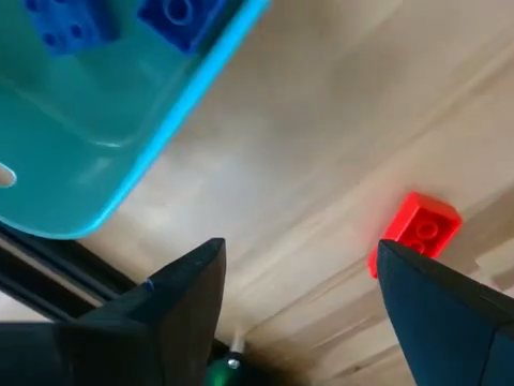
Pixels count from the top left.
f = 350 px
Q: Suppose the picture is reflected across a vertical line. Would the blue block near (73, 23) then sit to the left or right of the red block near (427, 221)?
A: Right
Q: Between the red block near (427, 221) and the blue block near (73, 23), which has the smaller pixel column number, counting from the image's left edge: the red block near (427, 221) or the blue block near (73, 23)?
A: The blue block
